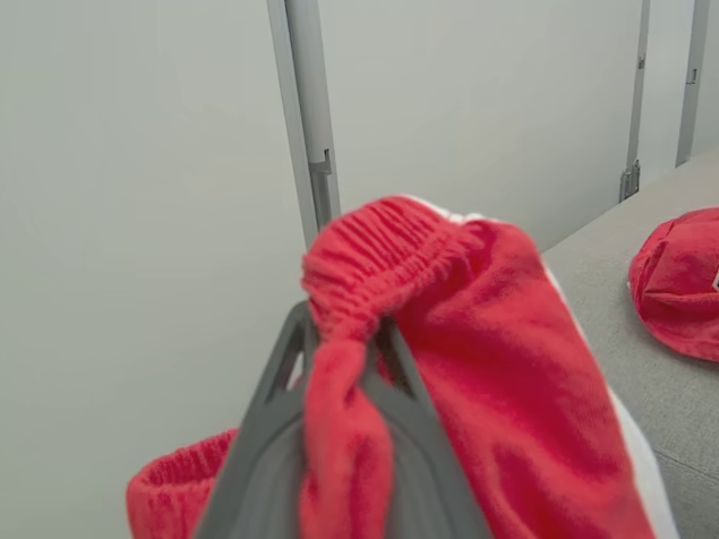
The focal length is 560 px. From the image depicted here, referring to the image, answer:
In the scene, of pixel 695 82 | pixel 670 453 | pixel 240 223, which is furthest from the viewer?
pixel 695 82

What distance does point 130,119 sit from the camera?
0.54 meters

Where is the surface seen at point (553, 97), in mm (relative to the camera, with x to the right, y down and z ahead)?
(394, -352, 1144)

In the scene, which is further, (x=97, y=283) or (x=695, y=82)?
(x=695, y=82)

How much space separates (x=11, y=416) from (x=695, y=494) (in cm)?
57.9

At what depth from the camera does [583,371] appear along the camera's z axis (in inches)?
3.46

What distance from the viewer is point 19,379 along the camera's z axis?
511 mm

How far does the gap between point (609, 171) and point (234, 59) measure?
1.15m

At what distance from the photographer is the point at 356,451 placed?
2.74 inches

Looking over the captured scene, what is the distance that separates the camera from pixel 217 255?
2.113 ft

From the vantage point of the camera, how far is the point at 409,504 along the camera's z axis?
6.4cm

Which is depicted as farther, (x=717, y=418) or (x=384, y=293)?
(x=717, y=418)

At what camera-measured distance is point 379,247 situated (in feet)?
0.32

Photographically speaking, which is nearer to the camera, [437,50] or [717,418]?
[717,418]

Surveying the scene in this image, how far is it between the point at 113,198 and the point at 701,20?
1.42 m

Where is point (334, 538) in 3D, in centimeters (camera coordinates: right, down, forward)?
(-0.3, 3.1, 6.4)

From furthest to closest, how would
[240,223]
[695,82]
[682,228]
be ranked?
1. [695,82]
2. [240,223]
3. [682,228]

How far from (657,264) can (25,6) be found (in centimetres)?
58.2

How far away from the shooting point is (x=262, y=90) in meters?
0.64

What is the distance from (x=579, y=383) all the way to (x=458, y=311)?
0.072 feet

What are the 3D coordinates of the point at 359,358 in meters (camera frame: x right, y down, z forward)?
(0.000, 0.013, 0.083)

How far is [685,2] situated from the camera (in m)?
1.34

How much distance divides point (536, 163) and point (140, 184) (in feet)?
2.77
